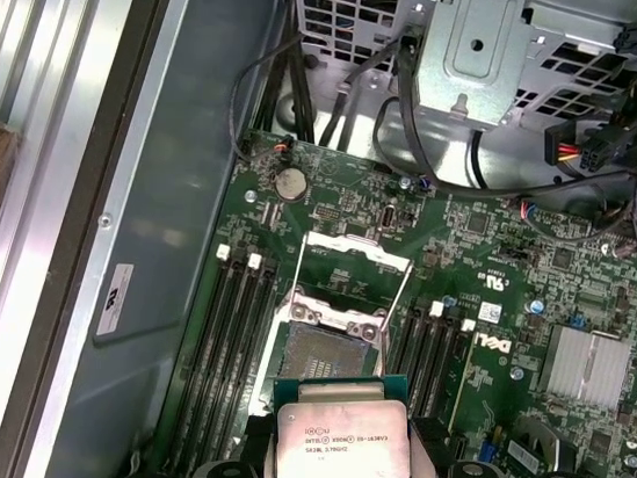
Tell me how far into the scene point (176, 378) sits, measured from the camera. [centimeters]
About 29.2 centimeters.

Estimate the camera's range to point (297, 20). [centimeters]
About 28.3 centimeters.

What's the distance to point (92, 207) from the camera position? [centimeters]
About 15.1 centimeters.

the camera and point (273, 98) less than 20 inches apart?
Yes.

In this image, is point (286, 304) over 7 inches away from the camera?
Yes.

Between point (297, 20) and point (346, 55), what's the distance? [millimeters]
About 41 millimeters.

